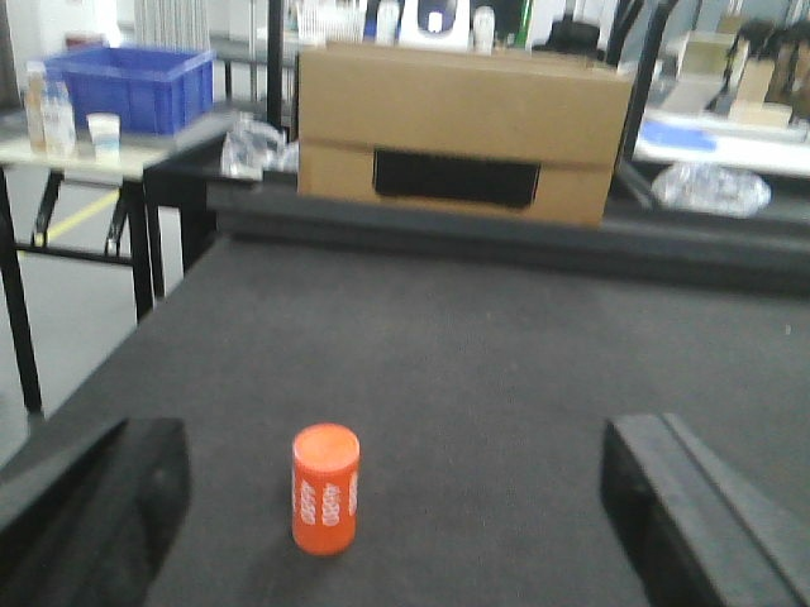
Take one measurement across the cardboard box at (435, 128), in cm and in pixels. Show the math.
Actual span ≈ 44.1 cm
Opposite edges: (299, 115), (617, 146)
Span in pixels = sqrt((617 - 299)^2 + (146 - 115)^2) = 320 px
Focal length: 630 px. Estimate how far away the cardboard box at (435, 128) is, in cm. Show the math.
Depth = focal length * actual span / span in pixels = 630 * 44.1 / 320 = 86.8 cm
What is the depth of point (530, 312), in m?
0.792
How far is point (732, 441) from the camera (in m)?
0.593
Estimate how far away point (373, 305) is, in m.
0.776
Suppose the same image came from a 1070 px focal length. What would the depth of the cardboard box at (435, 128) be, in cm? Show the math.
Depth = focal length * actual span / span in pixels = 1070 * 44.1 / 320 = 147.5 cm
